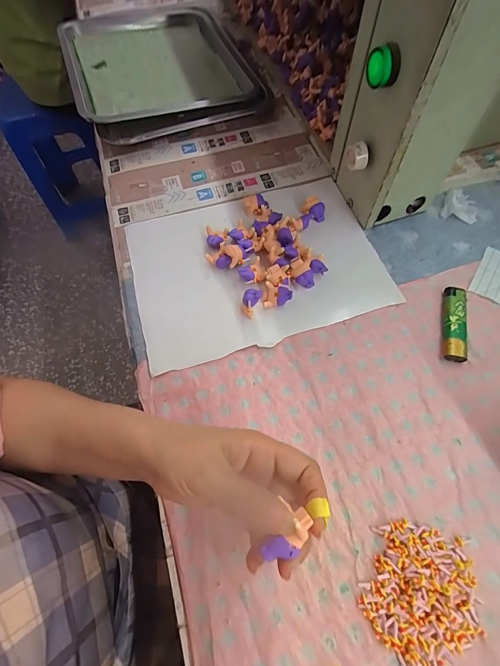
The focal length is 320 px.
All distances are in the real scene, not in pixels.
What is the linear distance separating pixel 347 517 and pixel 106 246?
57.92 inches

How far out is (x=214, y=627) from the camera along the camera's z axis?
23.5 cm

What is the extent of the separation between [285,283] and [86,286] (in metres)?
1.24

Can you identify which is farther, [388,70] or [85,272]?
[85,272]

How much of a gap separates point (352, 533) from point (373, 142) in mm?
374

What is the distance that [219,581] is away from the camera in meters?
0.24

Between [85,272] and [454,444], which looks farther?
[85,272]

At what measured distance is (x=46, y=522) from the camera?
230 mm

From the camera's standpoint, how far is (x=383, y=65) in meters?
0.28

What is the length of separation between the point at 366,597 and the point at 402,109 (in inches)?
15.75

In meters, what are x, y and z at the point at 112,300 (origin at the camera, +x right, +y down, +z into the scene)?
(-0.551, -0.132, 1.299)

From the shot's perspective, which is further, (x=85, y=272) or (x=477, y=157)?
(x=85, y=272)

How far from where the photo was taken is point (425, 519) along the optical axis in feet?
0.84

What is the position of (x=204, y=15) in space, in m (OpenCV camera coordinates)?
(-0.106, -0.739, 0.755)

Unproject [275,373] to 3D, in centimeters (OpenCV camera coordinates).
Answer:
(2.5, 3.9, 31.8)

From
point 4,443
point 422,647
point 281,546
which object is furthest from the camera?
point 4,443

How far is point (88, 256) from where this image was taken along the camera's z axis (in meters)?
1.45

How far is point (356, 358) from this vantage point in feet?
1.05

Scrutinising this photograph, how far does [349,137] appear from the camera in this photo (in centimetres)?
37.8

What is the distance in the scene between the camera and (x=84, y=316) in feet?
4.18

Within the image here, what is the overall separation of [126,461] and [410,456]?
0.23 meters

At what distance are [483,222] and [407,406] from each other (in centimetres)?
26.5

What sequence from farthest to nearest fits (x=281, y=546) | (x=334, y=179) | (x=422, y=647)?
(x=334, y=179) > (x=422, y=647) > (x=281, y=546)
